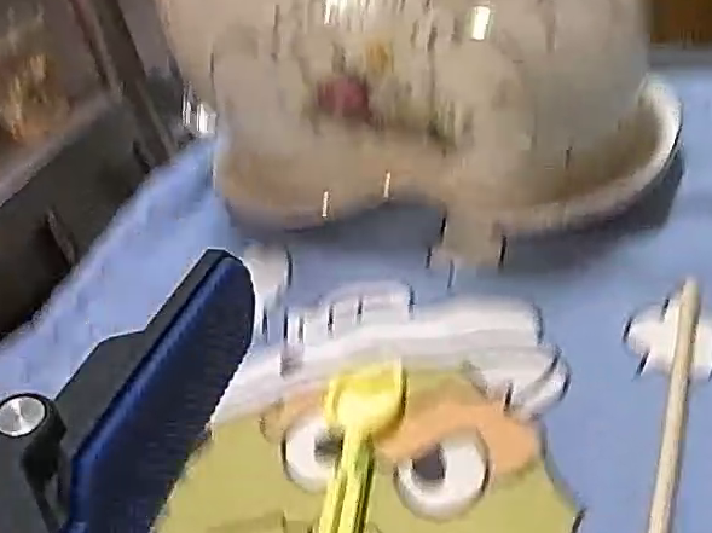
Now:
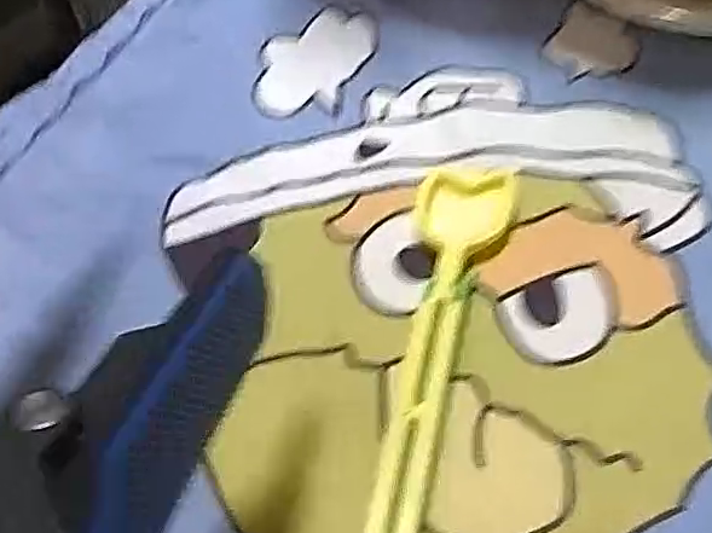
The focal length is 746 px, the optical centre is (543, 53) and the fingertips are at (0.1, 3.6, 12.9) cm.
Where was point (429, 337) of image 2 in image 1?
[338, 502]
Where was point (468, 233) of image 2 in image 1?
[365, 418]
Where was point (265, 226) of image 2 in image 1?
[215, 433]
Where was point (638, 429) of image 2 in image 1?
out of view
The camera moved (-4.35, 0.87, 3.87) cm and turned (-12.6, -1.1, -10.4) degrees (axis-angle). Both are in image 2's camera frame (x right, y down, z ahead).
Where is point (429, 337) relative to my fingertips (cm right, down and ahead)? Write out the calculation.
Same point in image 1: (338, 502)
Lens distortion: too large to triangulate
Estimated depth ≈ 14.7 cm
Right of the camera ≈ -2.4 cm
Down from the camera ≈ 6.0 cm
From the fingertips = (right, down, depth) − fingertips = (-2.4, 6.0, 14.7) − (0.1, 3.6, 12.9) = (-2.5, 2.4, 1.8) cm
Between the fingers? no
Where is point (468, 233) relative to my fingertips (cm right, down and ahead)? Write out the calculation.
Same point in image 1: (365, 418)
Lens distortion: too large to triangulate
Estimated depth ≈ 17.1 cm
Right of the camera = (x − centre x) × depth / focal length = (468 − 543) × 17.1 / 746 = -1.7 cm
Down from the camera = (y − centre y) × depth / focal length = (233 − 53) × 17.1 / 746 = 4.1 cm
From the fingertips = (right, down, depth) − fingertips = (-1.7, 4.1, 17.1) − (0.1, 3.6, 12.9) = (-1.8, 0.5, 4.2) cm
Between the fingers? no
